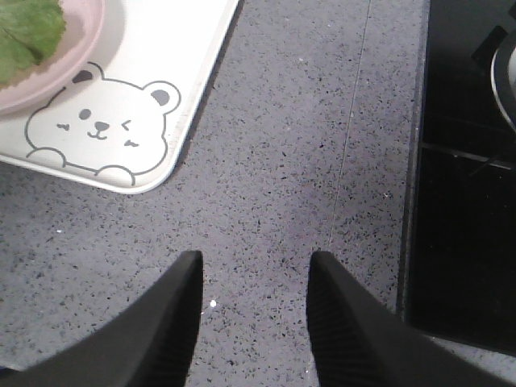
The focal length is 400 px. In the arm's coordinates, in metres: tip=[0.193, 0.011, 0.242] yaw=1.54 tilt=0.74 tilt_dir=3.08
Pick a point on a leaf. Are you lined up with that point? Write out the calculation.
Leaf: at (33, 24)
Spot straight below the gripper: (245, 314)
Offset right in the image ≈ -0.178 m
Offset up in the image ≈ 0.221 m
Image right, in the arm's axes = (cos(yaw), sin(yaw)) = (cos(1.54), sin(1.54)) = (0.031, 1.000)
Image up, in the arm's axes = (-sin(yaw), cos(yaw)) = (-1.000, 0.031)
Move = offset right × image right + offset up × image up = -0.178 × (0.031, 1.000) + 0.221 × (-1.000, 0.031) = (-0.227, -0.171) m
Goal = tip + move = (0.193, 0.011) + (-0.227, -0.171) = (-0.034, -0.160) m
Length of the move = √((-0.227)² + (-0.171)²) = 0.284 m
Lined up (within 0.02 m)? 0.284 ≥ 0.02, so no
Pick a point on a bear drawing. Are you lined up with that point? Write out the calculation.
Bear drawing: at (102, 124)
Spot straight below the gripper: (245, 314)
Offset right in the image ≈ -0.121 m
Offset up in the image ≈ 0.147 m
Image right, in the arm's axes = (cos(yaw), sin(yaw)) = (cos(1.54), sin(1.54)) = (0.031, 1.000)
Image up, in the arm's axes = (-sin(yaw), cos(yaw)) = (-1.000, 0.031)
Move = offset right × image right + offset up × image up = -0.121 × (0.031, 1.000) + 0.147 × (-1.000, 0.031) = (-0.151, -0.116) m
Goal = tip + move = (0.193, 0.011) + (-0.151, -0.116) = (0.042, -0.105) m
Length of the move = √((-0.151)² + (-0.116)²) = 0.190 m
Lined up (within 0.02 m)? 0.190 ≥ 0.02, so no
